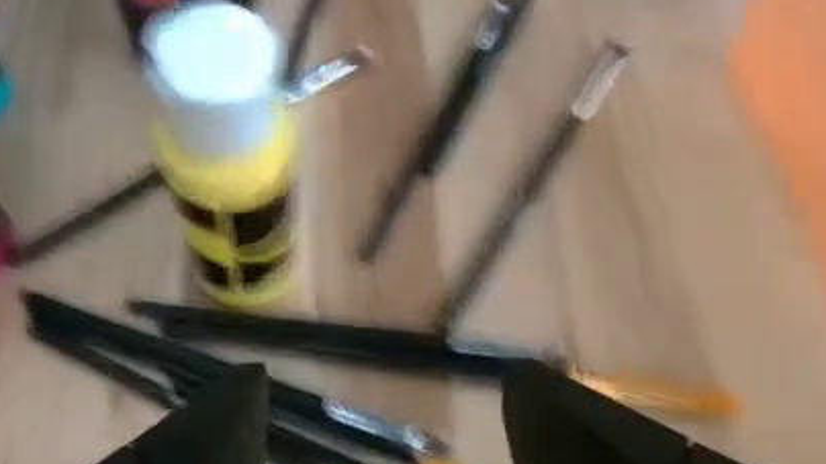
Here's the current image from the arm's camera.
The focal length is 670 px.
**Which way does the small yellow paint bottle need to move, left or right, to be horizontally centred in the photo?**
right

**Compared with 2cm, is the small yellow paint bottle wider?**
yes

